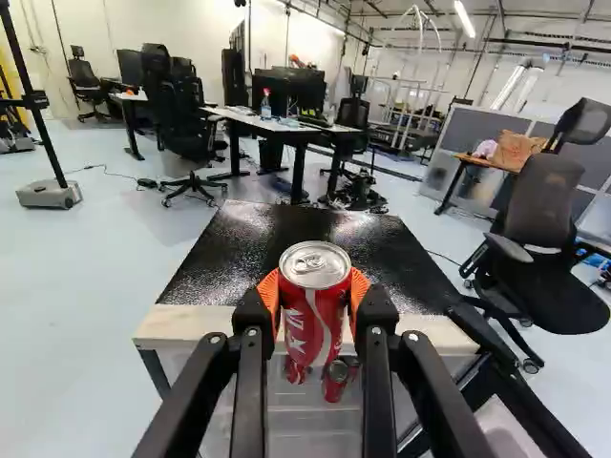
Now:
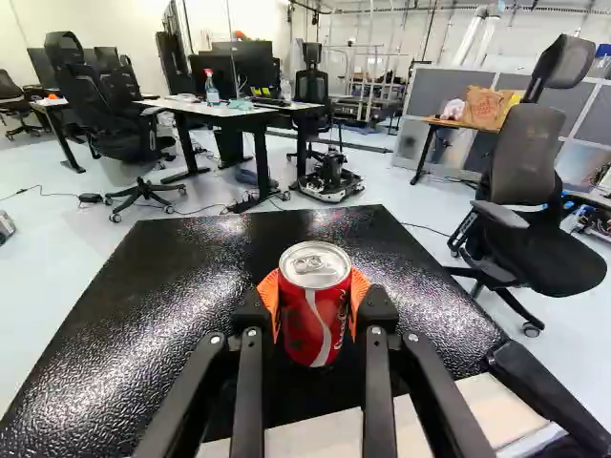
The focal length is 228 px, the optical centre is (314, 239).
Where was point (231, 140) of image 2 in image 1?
[272, 151]
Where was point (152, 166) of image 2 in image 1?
[203, 164]
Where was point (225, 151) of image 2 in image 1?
[265, 159]
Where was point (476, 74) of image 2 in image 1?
[512, 120]
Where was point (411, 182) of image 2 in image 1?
[436, 212]
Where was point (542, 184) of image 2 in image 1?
[556, 229]
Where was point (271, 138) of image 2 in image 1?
[309, 154]
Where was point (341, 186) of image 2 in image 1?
[366, 205]
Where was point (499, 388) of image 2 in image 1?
[451, 328]
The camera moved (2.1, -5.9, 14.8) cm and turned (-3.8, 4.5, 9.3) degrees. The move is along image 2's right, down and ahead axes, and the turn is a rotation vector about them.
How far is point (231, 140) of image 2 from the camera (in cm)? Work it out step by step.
Same point in image 1: (272, 151)
Lens distortion: small
Without the rotation = (272, 151) rotated by (3.8, -4.5, -9.3) degrees = (236, 141)
Parallax in x = 236 − 231 = 5 px, too small to triangulate
Depth by eye ≈ 297.9 cm
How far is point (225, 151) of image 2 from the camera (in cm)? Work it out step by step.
Same point in image 1: (265, 159)
Lens distortion: small
Without the rotation = (265, 159) rotated by (3.8, -4.5, -9.3) degrees = (230, 151)
Parallax in x = 230 − 225 = 5 px, too small to triangulate
Depth by eye ≈ 305.5 cm
